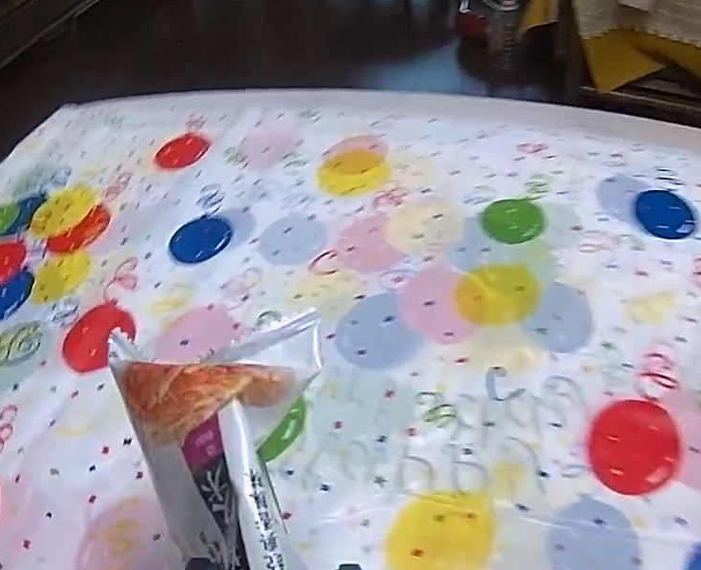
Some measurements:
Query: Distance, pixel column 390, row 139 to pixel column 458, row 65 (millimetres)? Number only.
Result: 1955
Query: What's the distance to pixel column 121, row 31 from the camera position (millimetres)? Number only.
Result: 2817
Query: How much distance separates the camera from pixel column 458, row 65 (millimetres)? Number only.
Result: 2287
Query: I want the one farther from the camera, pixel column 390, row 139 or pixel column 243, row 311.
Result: pixel column 390, row 139
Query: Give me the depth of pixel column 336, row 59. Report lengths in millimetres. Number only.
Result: 2370
